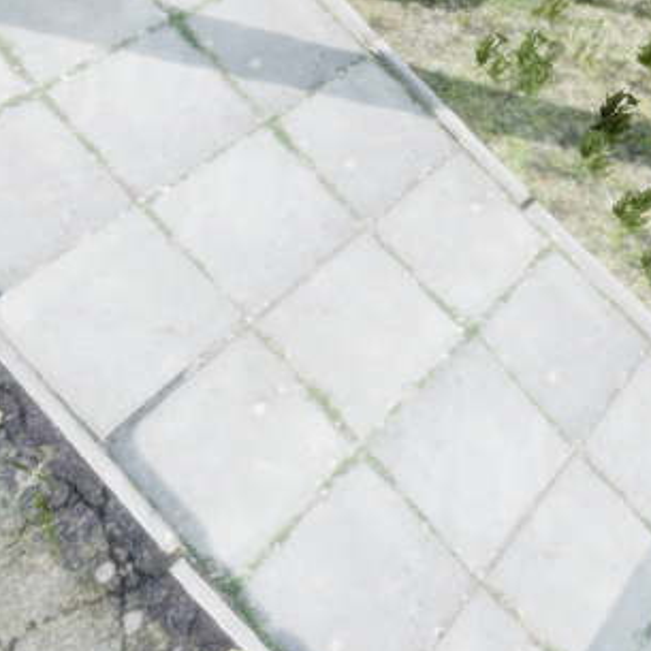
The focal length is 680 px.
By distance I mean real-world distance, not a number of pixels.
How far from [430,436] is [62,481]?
6.52ft

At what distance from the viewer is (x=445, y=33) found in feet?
16.7

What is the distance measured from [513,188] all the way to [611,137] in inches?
44.2

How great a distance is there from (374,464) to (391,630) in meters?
0.84

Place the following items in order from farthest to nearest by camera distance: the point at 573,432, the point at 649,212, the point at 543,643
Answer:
the point at 649,212, the point at 573,432, the point at 543,643

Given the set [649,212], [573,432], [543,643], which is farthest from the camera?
[649,212]

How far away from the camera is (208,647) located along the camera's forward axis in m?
3.96

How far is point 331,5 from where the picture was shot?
4869mm

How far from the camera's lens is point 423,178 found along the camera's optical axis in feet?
15.6

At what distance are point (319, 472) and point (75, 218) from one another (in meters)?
2.07

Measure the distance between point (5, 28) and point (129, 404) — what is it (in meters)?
2.57

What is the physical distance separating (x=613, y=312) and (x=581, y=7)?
9.18 ft

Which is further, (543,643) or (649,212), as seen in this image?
(649,212)

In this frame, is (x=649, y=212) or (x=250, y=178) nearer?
(x=250, y=178)

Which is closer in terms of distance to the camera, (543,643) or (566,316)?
(543,643)

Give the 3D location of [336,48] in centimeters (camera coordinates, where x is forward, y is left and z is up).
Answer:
(488, -7, 208)

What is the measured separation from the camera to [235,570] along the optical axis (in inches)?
159

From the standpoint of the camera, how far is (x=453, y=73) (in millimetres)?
5002

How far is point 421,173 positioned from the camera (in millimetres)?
4758

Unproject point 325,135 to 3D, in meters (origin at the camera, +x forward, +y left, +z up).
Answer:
(4.70, -0.01, 1.34)

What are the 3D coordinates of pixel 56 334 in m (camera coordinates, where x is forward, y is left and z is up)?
(4.08, 1.42, 0.01)

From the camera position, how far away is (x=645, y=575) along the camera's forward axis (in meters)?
4.39

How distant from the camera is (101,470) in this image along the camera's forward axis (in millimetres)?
3914
